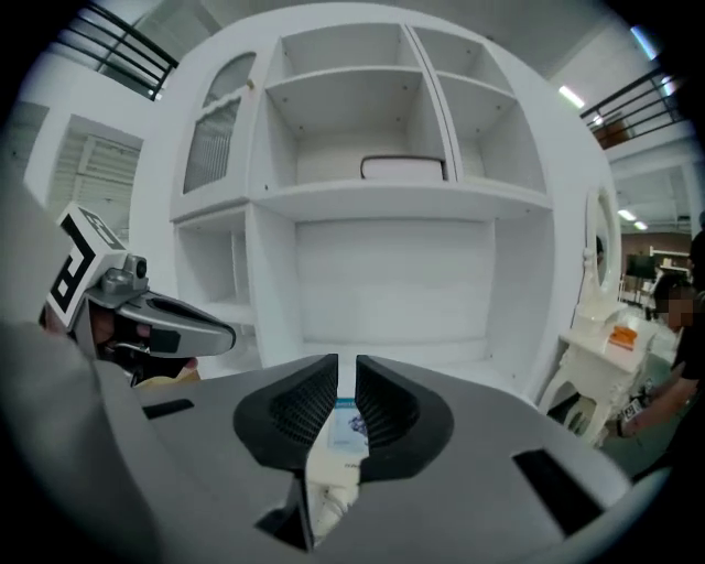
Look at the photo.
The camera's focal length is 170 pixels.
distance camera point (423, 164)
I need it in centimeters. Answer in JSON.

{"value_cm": 25.9}

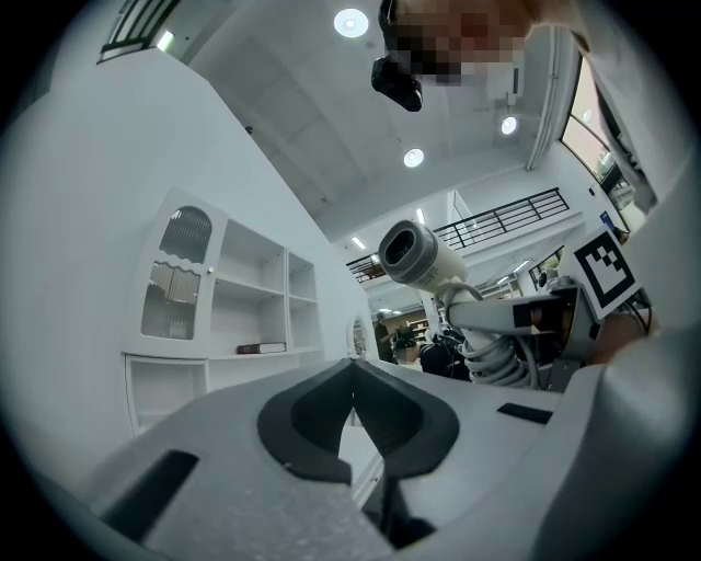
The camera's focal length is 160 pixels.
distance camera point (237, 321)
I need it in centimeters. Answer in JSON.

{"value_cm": 79.7}

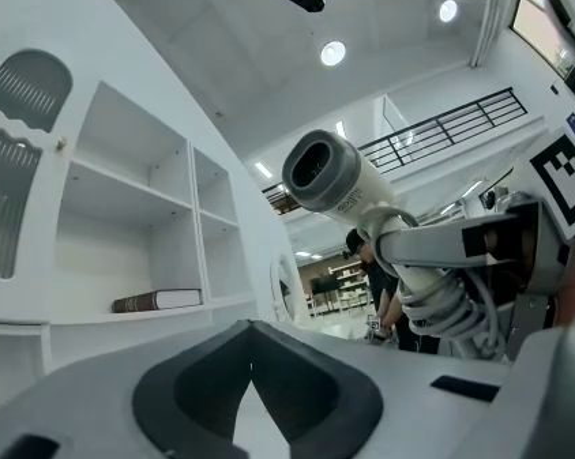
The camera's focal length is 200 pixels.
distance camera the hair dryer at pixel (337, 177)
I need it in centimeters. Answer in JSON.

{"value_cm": 15.4}

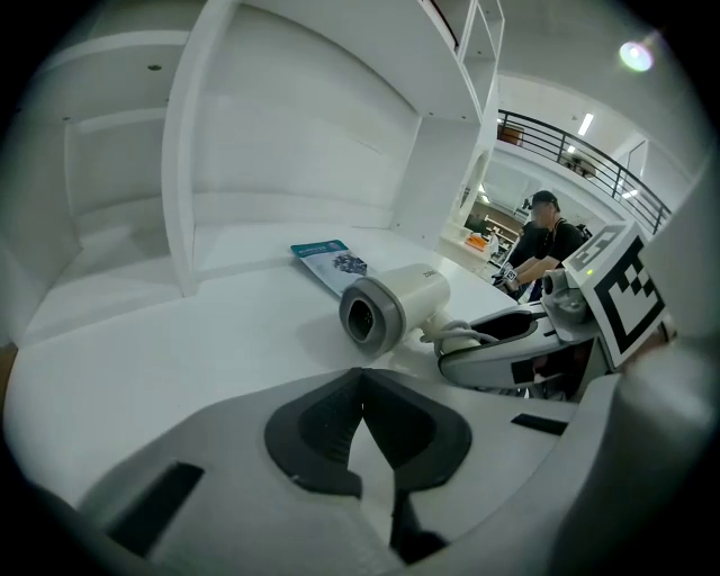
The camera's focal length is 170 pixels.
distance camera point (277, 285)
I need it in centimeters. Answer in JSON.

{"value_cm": 20.1}

